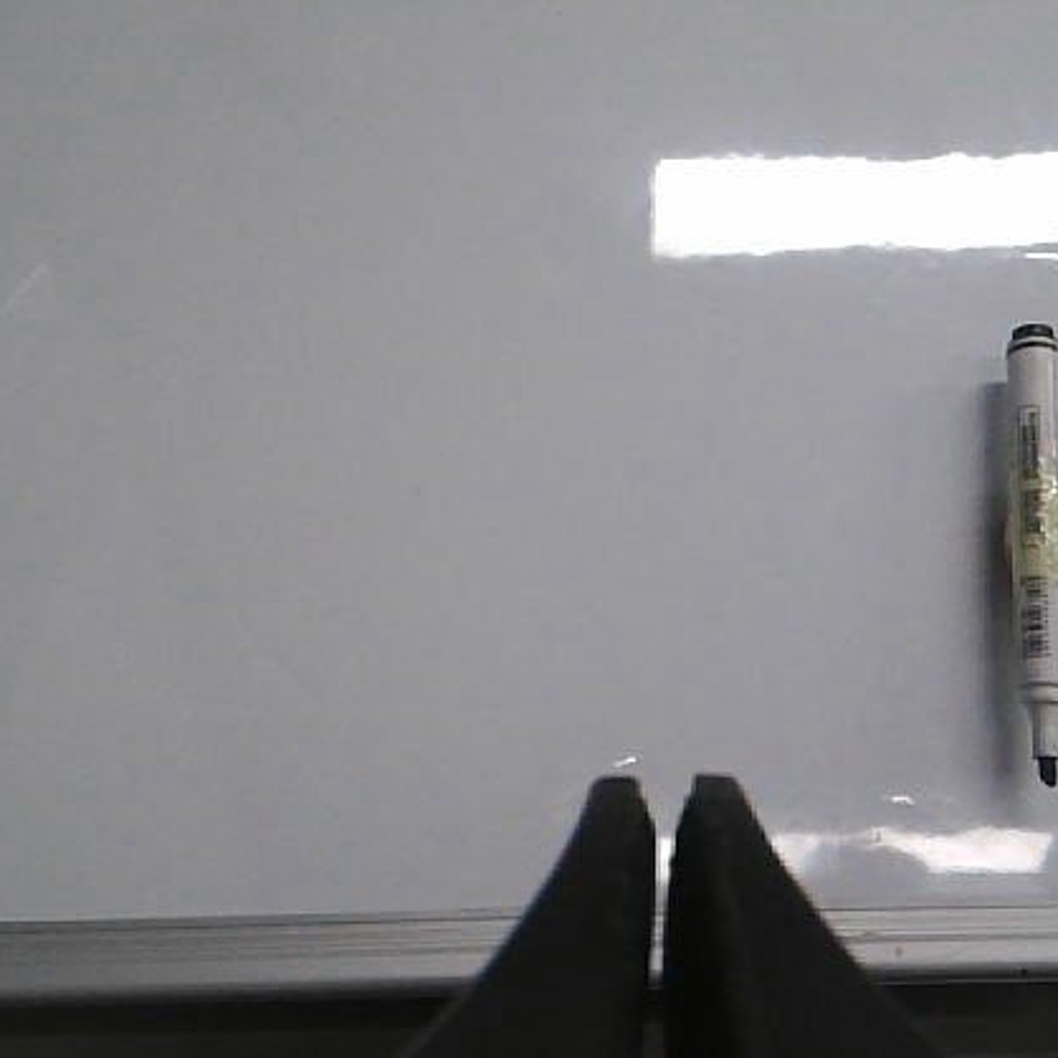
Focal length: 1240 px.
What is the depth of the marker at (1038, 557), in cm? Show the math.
True size ≈ 13.4 cm
Edge pixels: (1034, 324), (1043, 780)
Apparent size = sqrt((1043 - 1034)^2 + (780 - 324)^2) = 456 px
Distance from the camera = focal length * true size / apparent size = 1240 * 13.4 / 456 = 36.4 cm
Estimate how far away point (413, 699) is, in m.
0.347
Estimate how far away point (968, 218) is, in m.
0.417
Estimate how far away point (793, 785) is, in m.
0.348
